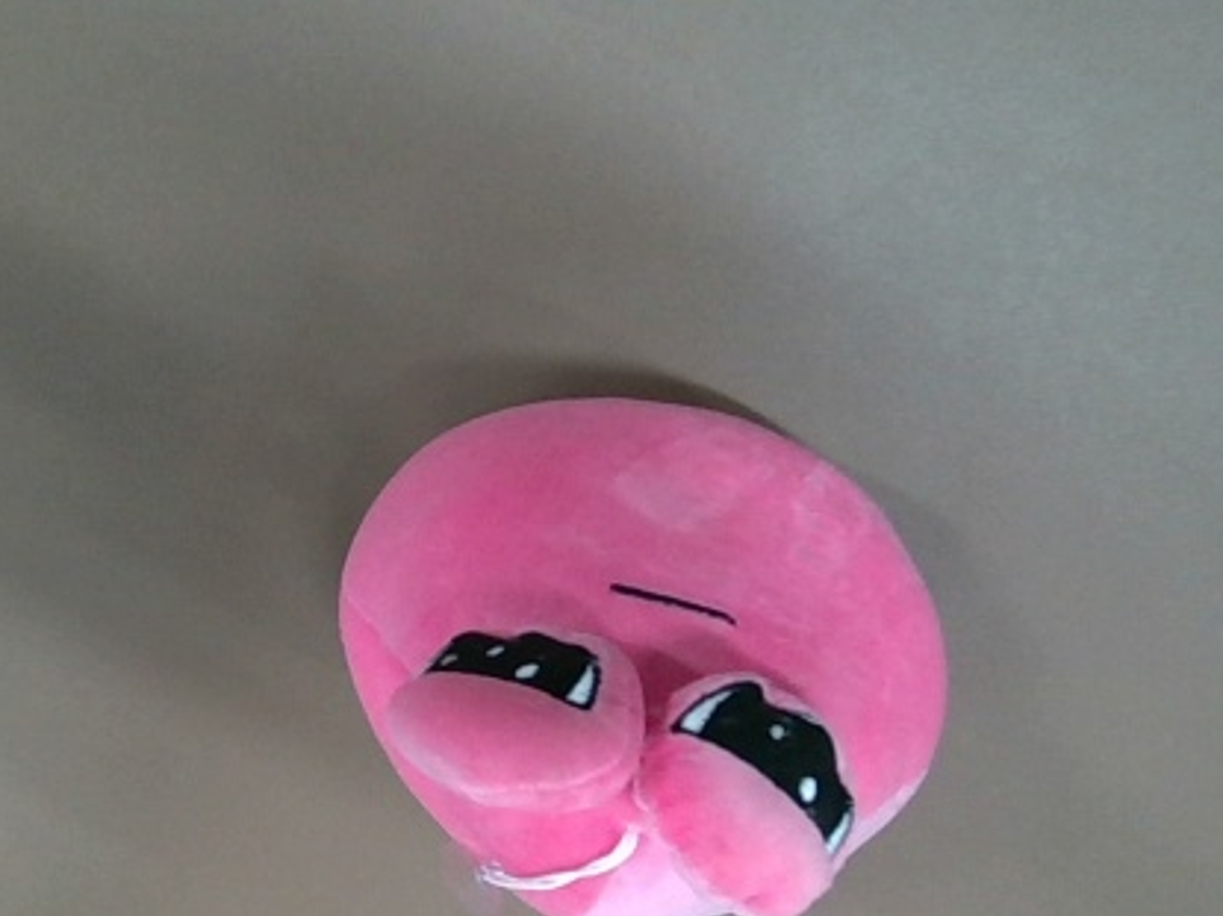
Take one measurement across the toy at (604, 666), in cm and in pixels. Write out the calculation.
True span ≈ 17.8 cm
Opposite edges: (355, 684), (940, 643)
Span in pixels = √((940 − 355)² + (684 − 643)²) = 586 px
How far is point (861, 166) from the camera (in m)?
0.359
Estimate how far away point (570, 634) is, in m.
0.286
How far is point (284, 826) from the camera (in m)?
0.495
